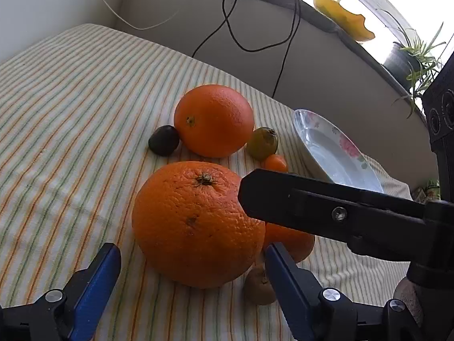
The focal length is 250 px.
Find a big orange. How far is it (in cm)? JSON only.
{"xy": [197, 224], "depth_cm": 10.5}
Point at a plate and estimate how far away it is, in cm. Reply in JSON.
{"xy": [355, 164], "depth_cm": 32.3}
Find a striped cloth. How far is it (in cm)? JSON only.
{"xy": [11, 140], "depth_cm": 14.4}
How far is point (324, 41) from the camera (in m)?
0.444
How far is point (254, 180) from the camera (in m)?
0.090
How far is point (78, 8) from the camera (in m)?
0.292
